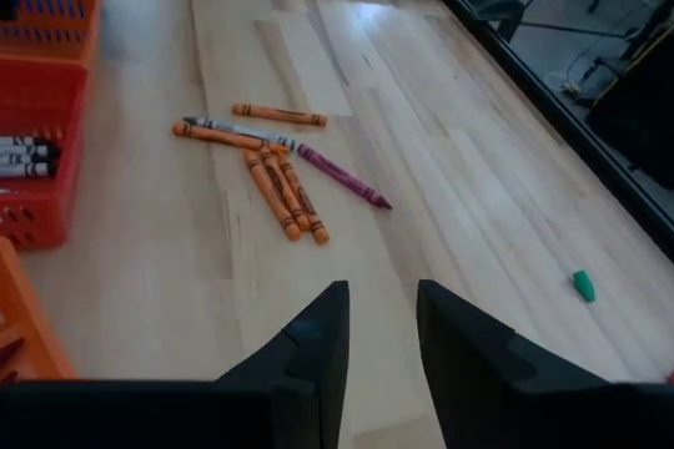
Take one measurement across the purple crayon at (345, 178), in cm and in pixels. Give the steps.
Real size ≈ 9.3 cm
Endpoints: (298, 147), (391, 209)
Apparent size = sqrt((391 - 298)^2 + (209 - 147)^2) = 112 px
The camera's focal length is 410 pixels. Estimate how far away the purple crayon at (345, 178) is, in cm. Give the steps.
Depth = focal length * real size / apparent size = 410 * 9.3 / 112 = 34.0 cm
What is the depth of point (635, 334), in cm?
30.3
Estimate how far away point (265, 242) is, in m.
0.275
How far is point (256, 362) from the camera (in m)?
0.063
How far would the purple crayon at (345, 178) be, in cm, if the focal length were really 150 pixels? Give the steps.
Depth = focal length * real size / apparent size = 150 * 9.3 / 112 = 12.5 cm
